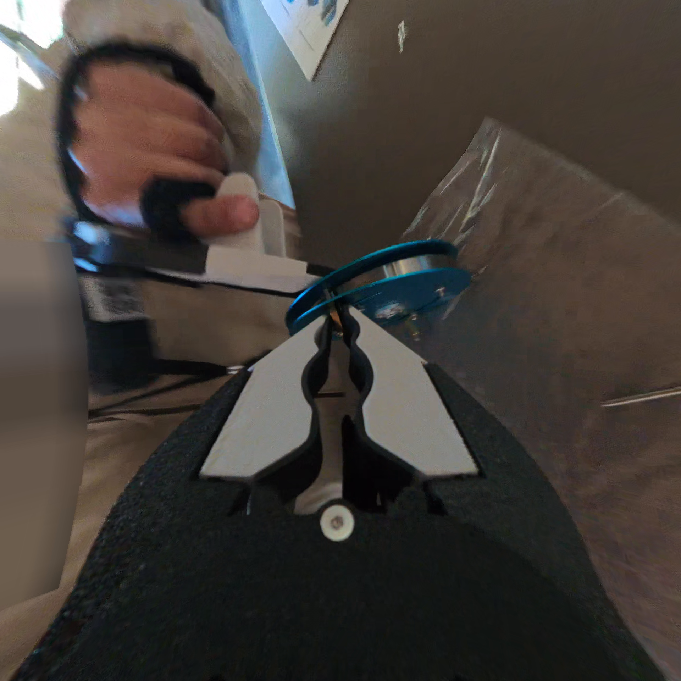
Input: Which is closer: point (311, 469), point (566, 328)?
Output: point (311, 469)
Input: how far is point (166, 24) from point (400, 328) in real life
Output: 0.271 m
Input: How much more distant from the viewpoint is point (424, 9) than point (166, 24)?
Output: 0.035 m
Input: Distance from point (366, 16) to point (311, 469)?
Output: 0.398 m
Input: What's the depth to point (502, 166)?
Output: 0.188 m
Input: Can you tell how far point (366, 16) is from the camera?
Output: 0.273 m
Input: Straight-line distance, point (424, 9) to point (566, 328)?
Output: 0.273 m
